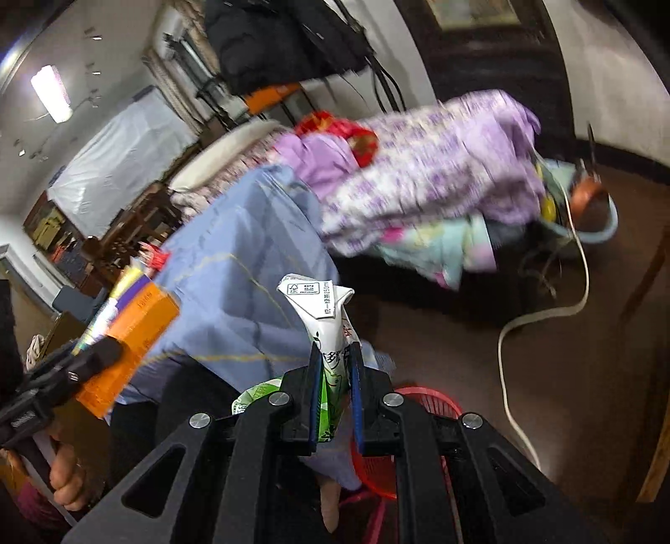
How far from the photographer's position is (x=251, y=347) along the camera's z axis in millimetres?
276

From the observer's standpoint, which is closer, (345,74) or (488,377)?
(488,377)

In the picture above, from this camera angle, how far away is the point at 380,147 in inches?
31.92

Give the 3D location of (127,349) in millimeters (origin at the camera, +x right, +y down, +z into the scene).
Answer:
(-144, 44, 130)

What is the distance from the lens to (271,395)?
0.254ft

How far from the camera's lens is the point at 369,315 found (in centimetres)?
80.8

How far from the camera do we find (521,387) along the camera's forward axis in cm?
45.7

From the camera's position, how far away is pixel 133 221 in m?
1.09

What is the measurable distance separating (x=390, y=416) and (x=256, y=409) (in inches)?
1.65

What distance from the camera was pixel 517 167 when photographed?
30.3cm

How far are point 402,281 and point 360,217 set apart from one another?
0.36 metres

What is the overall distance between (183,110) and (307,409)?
3.51 meters

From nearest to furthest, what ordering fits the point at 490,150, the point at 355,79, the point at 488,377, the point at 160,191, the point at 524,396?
the point at 490,150
the point at 524,396
the point at 488,377
the point at 355,79
the point at 160,191

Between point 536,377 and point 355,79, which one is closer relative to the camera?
point 536,377

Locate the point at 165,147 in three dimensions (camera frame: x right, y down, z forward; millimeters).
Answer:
(-2253, -1805, 2469)

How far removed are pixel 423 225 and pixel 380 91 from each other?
94.9cm

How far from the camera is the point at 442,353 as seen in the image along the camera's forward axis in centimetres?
61.7
